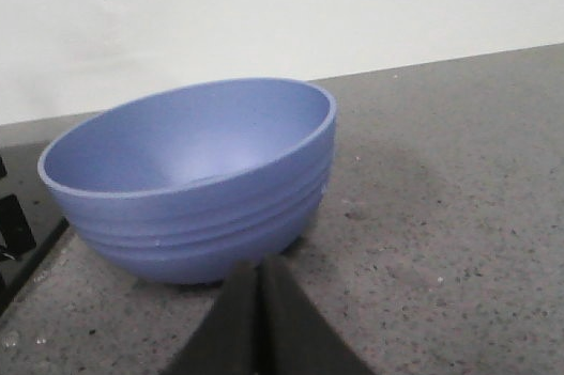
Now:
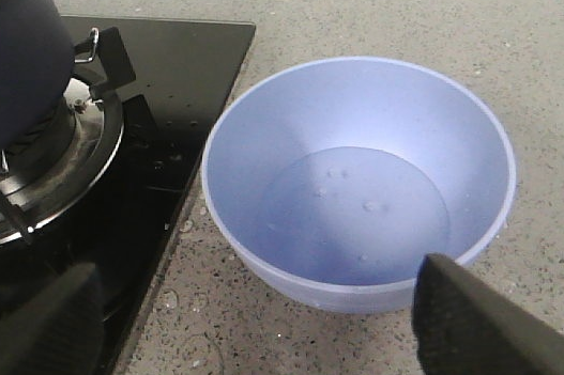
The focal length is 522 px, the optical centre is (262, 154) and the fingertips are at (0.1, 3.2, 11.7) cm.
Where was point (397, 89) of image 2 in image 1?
[244, 105]
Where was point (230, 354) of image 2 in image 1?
[75, 369]
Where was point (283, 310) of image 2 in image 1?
[142, 318]
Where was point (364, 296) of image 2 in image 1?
[193, 194]
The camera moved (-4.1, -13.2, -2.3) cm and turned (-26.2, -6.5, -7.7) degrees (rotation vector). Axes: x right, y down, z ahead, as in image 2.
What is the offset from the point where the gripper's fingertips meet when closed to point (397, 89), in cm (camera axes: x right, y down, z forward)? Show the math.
In image 1: (244, 105)
Lens distortion: small
Corrected for the turn = (244, 105) rotated by (26.2, 6.5, 7.7) degrees = (332, -165)
Disparity in y = -165 - 89 = -254 px
Pixels from centre = -165 - 154 = -319 px
Depth = (focal length * move down - pixels from centre * move ahead) / disparity = (522 * (-13.2) - (-319) * (-2.3)) / (-254) = (-6890.4 - 733.7) / (-254) = -7624.1 / (-254) = 30.0 cm
Right of the camera = (x - centre x) * depth / focal length = (397 - 262) * 30.0 / 522 = 7.8 cm
Down from the camera = (y - centre y) * depth / focal length = (89 - 154) * 30.0 / 522 = -3.7 cm
Offset = (right, down, depth) - fingertips = (7.8, -3.7, 30.0) - (0.1, 3.2, 11.7) = (7.7, -6.9, 18.3) cm
If I closed now, would that point be between the fingertips? no
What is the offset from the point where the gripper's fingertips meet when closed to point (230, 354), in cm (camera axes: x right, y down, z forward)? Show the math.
In image 1: (75, 369)
Lens distortion: small
Corrected for the turn = (75, 369) rotated by (26.2, 6.5, 7.7) degrees = (141, 97)
Disparity in y = 97 - 354 = -257 px
Pixels from centre = 97 - 154 = -57 px
Depth = (focal length * move down - pixels from centre * move ahead) / disparity = (522 * (-13.2) - (-57) * (-2.3)) / (-257) = (-6890.4 - 131.1) / (-257) = -7021.5 / (-257) = 27.3 cm
Right of the camera = (x - centre x) * depth / focal length = (230 - 262) * 27.3 / 522 = -1.7 cm
Down from the camera = (y - centre y) * depth / focal length = (354 - 154) * 27.3 / 522 = 10.5 cm
Offset = (right, down, depth) - fingertips = (-1.7, 10.5, 27.3) - (0.1, 3.2, 11.7) = (-1.8, 7.3, 15.6) cm
If I closed now, would that point be between the fingertips? no
